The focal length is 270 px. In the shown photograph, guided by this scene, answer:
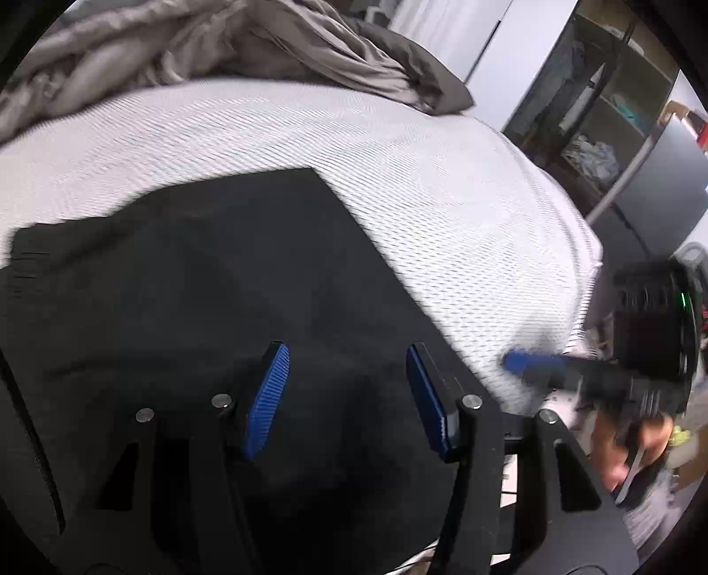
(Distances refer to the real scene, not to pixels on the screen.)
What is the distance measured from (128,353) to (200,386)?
0.060 meters

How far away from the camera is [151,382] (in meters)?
0.132

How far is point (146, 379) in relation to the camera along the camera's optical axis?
5.19 inches

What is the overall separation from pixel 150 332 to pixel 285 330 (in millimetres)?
100

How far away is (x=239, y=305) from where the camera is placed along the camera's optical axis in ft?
0.628

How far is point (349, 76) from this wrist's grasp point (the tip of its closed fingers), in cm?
79.5

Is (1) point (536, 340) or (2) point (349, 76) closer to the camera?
(1) point (536, 340)

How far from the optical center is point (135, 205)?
0.214 m

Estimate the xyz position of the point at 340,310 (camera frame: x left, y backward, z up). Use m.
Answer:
(0.006, -0.218, -0.025)

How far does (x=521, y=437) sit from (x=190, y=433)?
0.098 meters

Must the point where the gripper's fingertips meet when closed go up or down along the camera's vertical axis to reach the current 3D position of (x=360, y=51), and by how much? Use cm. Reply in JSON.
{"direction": "up", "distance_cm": 67.5}

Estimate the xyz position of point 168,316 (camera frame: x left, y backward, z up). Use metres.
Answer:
(0.128, -0.165, -0.027)

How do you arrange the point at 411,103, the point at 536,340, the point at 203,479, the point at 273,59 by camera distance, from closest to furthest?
1. the point at 203,479
2. the point at 536,340
3. the point at 273,59
4. the point at 411,103

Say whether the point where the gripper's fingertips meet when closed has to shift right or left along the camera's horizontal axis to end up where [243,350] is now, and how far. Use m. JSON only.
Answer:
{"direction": "left", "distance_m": 0.070}

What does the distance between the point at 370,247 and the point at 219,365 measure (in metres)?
0.186

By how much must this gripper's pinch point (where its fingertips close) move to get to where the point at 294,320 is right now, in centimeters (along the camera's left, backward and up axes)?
(3.9, -6.9, 0.4)

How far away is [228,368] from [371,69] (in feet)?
2.714

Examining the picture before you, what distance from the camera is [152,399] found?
0.126 meters

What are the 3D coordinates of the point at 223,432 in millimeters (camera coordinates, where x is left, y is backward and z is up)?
(35, -63, -44)

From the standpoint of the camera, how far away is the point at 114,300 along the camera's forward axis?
0.151 metres

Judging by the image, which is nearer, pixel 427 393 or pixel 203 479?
pixel 203 479

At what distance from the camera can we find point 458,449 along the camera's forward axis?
0.203ft

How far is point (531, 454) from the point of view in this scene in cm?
5.4

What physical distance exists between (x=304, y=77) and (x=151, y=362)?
0.797 meters

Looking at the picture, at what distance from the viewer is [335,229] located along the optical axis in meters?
0.276

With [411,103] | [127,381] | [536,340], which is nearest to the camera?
[127,381]

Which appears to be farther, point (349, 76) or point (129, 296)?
point (349, 76)
